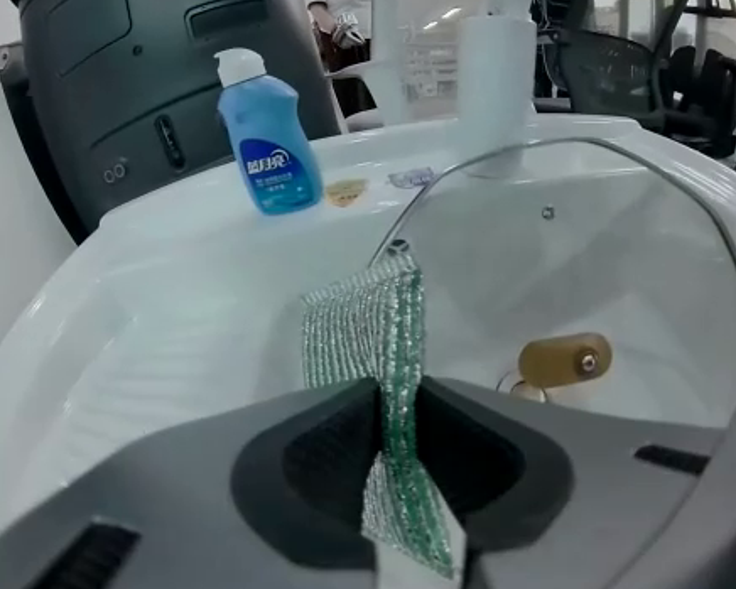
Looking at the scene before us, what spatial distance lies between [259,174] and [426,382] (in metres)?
0.16

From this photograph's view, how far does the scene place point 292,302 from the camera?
0.659 ft

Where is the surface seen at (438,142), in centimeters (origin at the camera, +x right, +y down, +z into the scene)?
(6.5, -14.2, 20.7)

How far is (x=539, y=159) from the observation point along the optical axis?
0.17m

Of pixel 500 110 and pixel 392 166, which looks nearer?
pixel 500 110

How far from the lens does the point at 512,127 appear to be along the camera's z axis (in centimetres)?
13.6

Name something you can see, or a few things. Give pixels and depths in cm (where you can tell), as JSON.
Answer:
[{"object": "lid", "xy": [620, 248], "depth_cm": 18.7}, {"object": "green mesh scourer", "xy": [357, 324]}, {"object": "sink", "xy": [156, 318], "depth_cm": 18.2}]

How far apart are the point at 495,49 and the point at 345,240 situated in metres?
0.16

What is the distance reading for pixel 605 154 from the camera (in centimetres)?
16.8

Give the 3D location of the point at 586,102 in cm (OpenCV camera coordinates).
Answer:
(54.1, -46.2, 38.6)

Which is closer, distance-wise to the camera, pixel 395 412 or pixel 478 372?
pixel 395 412

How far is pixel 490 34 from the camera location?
9.5 centimetres

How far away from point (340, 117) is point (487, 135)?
2.122ft

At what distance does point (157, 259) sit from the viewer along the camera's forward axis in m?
0.18

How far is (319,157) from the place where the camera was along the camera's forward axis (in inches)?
8.51

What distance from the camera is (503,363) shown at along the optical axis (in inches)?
8.97

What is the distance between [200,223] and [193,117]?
10.36 inches
